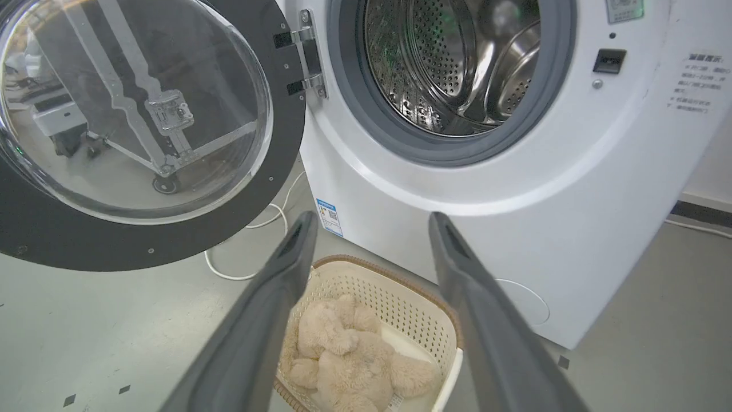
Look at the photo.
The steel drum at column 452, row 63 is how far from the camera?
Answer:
~698 mm.
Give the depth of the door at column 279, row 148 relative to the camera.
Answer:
~493 mm.
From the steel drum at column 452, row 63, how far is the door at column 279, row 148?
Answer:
~490 mm.
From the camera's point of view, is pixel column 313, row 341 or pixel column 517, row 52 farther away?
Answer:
Pixel column 517, row 52.
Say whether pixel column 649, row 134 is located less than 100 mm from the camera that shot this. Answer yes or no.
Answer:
No.
